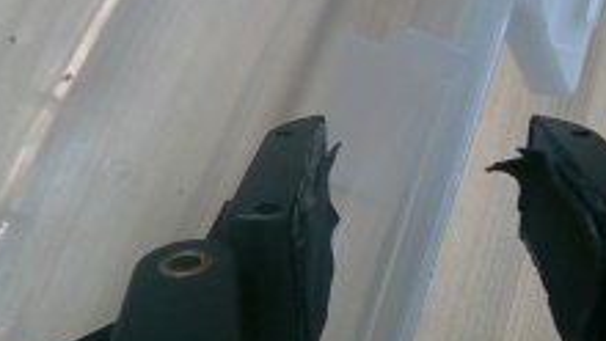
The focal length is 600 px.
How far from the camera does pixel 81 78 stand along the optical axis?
194 millimetres

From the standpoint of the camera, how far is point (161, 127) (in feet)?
0.630

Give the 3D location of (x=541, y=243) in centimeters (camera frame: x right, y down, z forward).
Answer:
(4.0, 1.2, 9.5)

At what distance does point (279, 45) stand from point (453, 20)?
62 mm

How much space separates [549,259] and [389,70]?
12.1cm

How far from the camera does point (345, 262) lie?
0.185 metres

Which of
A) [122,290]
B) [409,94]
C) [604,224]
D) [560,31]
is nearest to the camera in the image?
[604,224]

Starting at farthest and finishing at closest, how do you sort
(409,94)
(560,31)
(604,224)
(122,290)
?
1. (409,94)
2. (122,290)
3. (560,31)
4. (604,224)

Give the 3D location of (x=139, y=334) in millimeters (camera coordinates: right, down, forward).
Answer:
(-17, 17, 64)

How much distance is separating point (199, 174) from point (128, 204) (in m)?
0.022

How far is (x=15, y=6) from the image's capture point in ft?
0.652

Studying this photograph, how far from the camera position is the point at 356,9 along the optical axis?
0.678 ft

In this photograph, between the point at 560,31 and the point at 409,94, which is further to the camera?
the point at 409,94

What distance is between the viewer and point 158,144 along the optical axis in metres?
0.191

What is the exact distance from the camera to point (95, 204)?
18.5 centimetres

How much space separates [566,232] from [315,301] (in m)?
0.039

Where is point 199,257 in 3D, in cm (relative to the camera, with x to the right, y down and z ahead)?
(-1.2, 1.1, 7.7)

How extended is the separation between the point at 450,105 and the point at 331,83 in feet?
0.134

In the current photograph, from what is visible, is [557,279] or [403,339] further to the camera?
[403,339]

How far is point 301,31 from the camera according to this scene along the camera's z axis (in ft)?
0.667

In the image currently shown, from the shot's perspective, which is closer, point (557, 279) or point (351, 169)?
point (557, 279)

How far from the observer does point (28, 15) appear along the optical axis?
0.198m

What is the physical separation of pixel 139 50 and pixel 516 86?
0.416 ft
